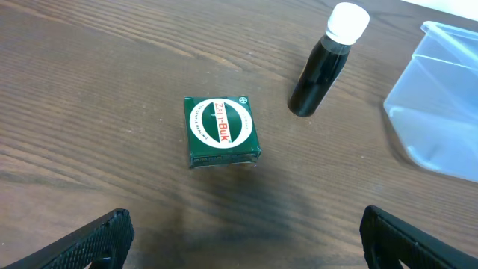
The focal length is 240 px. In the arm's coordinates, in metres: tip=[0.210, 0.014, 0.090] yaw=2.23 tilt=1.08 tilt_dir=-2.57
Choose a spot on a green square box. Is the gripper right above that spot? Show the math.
Green square box: pixel (221, 131)
Going straight down, the gripper lands at: (213, 260)
Error right in the image ≈ -0.003 m
Error up in the image ≈ 0.097 m
Image right, in the arm's axes = (cos(yaw), sin(yaw)) = (cos(2.23), sin(2.23)) = (-0.612, 0.790)
Image up, in the arm's axes = (-sin(yaw), cos(yaw)) = (-0.790, -0.612)
Move = error right * image right + error up * image up = -0.003 * (-0.612, 0.790) + 0.097 * (-0.790, -0.612) = (-0.075, -0.062) m
Target = tip + move = (0.210, 0.014) + (-0.075, -0.062) = (0.135, -0.048) m
Distance to move = sqrt((-0.075)^2 + (-0.062)^2) = 0.097 m
Lined up (within 0.02 m)? 0.097 >= 0.02, so no
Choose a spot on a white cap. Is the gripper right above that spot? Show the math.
White cap: pixel (348, 23)
Going straight down, the gripper lands at: (213, 260)
Error right in the image ≈ 0.086 m
Error up in the image ≈ 0.158 m
Image right, in the arm's axes = (cos(yaw), sin(yaw)) = (cos(2.23), sin(2.23)) = (-0.612, 0.790)
Image up, in the arm's axes = (-sin(yaw), cos(yaw)) = (-0.790, -0.612)
Move = error right * image right + error up * image up = 0.086 * (-0.612, 0.790) + 0.158 * (-0.790, -0.612) = (-0.177, -0.029) m
Target = tip + move = (0.210, 0.014) + (-0.177, -0.029) = (0.033, -0.015) m
Distance to move = sqrt((-0.177)^2 + (-0.029)^2) = 0.179 m
Lined up (within 0.02 m)? 0.179 >= 0.02, so no
